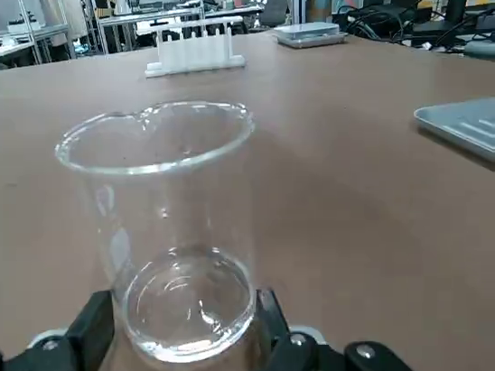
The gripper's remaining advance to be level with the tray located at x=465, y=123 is 197 mm.
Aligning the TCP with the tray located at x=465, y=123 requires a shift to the right.
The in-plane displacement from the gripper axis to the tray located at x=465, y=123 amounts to 262 mm right and 85 mm up.
